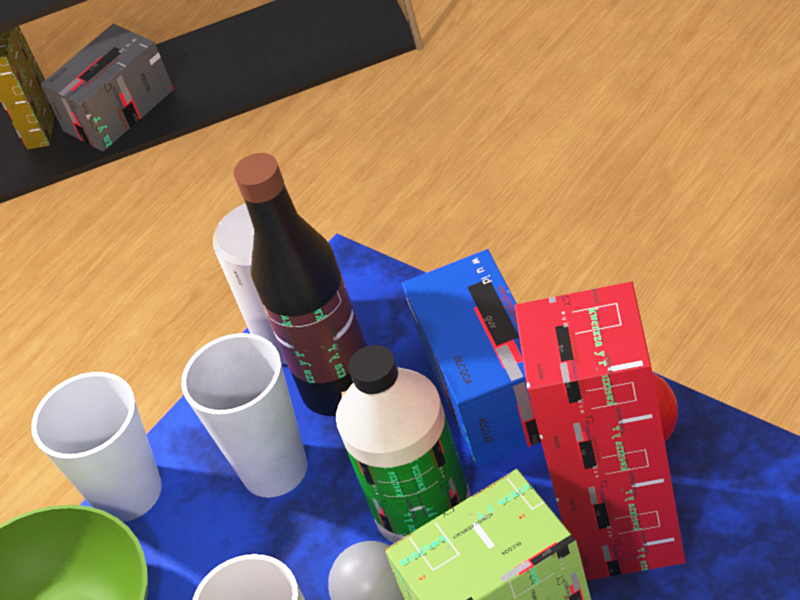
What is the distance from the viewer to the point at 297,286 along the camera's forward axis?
1197mm

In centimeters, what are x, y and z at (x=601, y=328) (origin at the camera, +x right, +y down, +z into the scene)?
(11.9, 1.7, 102.7)

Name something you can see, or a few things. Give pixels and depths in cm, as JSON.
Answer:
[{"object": "box", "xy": [601, 428], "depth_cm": 104.0}, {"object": "cup", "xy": [253, 426], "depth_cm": 119.1}]

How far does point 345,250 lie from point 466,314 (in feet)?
0.670

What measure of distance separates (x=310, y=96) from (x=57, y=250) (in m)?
0.420

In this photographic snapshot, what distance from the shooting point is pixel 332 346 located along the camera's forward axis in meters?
1.246

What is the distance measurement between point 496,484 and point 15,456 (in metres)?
1.255

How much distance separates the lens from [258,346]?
121.8cm

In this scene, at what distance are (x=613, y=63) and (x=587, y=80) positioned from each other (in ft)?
0.151

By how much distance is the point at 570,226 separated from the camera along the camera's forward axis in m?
2.210

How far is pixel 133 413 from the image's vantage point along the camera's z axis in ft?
3.997

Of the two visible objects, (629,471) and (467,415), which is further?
(467,415)

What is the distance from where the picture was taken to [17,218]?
8.040 ft

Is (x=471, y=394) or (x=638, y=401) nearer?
(x=638, y=401)

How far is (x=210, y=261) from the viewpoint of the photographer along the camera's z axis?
7.577ft

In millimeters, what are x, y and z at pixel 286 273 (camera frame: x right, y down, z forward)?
(-78, -18, 1192)

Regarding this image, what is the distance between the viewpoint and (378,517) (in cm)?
119.8

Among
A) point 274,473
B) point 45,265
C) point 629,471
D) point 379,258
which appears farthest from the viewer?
point 45,265
